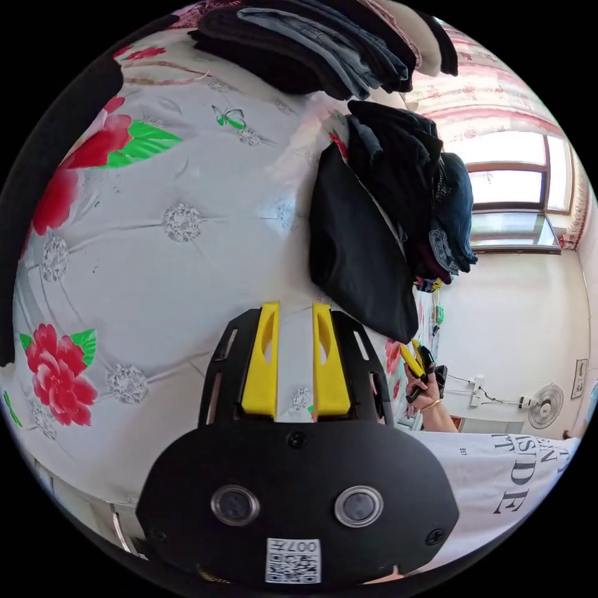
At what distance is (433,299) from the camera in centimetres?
173.7

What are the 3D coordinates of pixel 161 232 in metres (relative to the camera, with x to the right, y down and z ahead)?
(-0.125, -0.064, 0.119)

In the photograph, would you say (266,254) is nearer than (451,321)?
Yes

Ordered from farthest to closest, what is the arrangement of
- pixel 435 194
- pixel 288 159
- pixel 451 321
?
pixel 451 321 → pixel 435 194 → pixel 288 159

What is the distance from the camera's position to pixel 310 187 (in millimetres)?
256

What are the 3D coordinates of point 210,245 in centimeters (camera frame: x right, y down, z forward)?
(-8.9, -5.8, 15.4)

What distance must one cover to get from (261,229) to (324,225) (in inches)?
3.71

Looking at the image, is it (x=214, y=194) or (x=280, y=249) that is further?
(x=280, y=249)

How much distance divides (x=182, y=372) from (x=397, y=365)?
0.674 m

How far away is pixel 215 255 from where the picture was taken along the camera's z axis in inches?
6.23

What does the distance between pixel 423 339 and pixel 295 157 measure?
4.656ft

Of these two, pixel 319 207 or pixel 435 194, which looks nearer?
pixel 319 207

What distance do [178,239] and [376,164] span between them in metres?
0.482

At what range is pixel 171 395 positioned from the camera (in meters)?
0.123

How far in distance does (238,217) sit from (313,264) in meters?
0.121

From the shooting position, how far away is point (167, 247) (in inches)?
4.92

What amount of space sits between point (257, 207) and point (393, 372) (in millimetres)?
645

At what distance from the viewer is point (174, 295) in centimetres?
13.2

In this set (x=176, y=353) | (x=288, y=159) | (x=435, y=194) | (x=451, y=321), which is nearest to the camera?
(x=176, y=353)

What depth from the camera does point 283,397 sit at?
0.713 feet

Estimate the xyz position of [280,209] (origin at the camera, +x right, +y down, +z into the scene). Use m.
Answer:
(-0.027, -0.128, 0.214)

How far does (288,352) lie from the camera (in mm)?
225

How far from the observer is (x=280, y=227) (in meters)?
0.214
